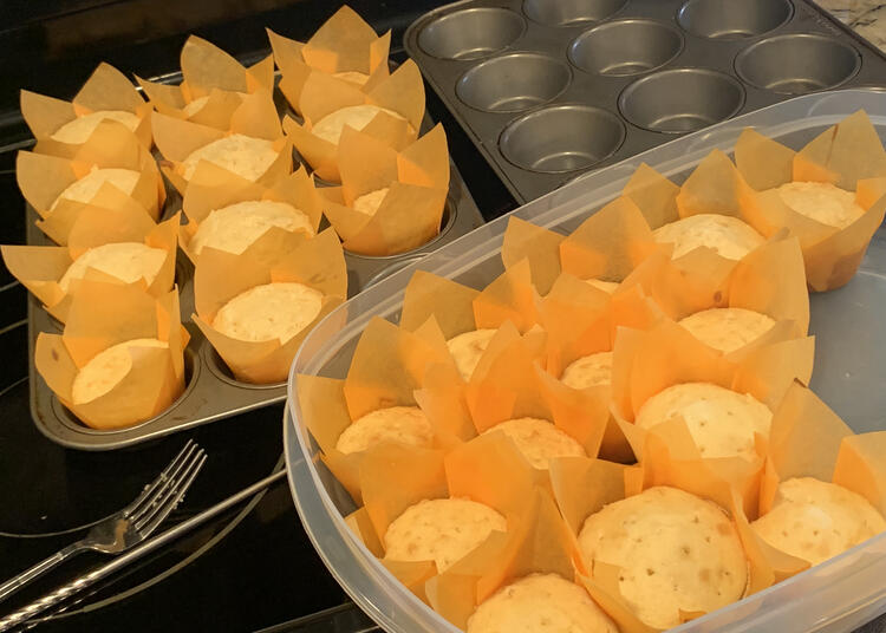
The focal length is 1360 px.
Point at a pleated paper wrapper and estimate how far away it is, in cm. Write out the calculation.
Pixel: (626, 482)
Edges: (555, 496), (759, 546)
Span in pixels = √((759 - 555)² + (546 - 496)²) = 210 px
Real span ≈ 8.0 cm
Distance from the camera = focal length · real span / span in pixels = 1360 · 8.0 / 210 = 51.8 cm
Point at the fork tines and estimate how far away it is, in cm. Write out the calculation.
Pixel: (165, 489)
Edges: (134, 527), (200, 448)
Span in pixels = √((200 - 134)² + (527 - 448)²) = 103 px
Real span ≈ 4.7 cm
Distance from the camera = focal length · real span / span in pixels = 1360 · 4.7 / 103 = 62.1 cm
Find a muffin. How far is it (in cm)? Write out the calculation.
Pixel: (668, 554)
Edges: (585, 521), (747, 583)
Span in pixels = √((747 - 585)² + (583 - 521)²) = 173 px
Real span ≈ 6.4 cm
Distance from the camera = focal length · real span / span in pixels = 1360 · 6.4 / 173 = 50.3 cm
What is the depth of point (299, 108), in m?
0.80
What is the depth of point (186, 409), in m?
0.62
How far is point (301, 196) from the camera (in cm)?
71.3
